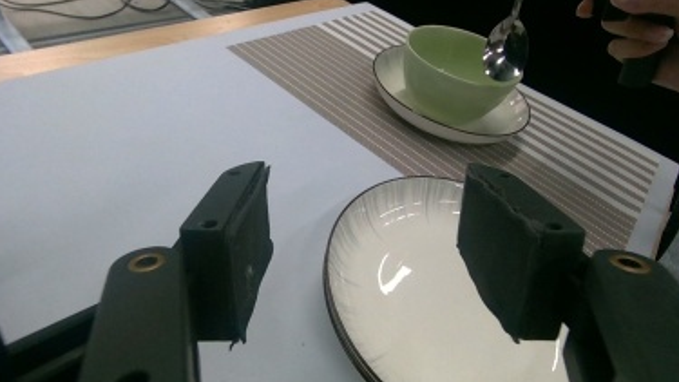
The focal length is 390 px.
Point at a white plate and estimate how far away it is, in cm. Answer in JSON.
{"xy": [431, 350], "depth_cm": 23.3}
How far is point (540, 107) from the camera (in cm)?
50.5
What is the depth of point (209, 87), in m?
0.392
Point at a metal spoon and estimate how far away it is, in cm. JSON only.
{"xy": [504, 57], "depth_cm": 30.8}
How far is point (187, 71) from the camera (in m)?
0.405
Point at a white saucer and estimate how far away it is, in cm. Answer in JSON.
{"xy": [487, 131], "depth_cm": 41.7}
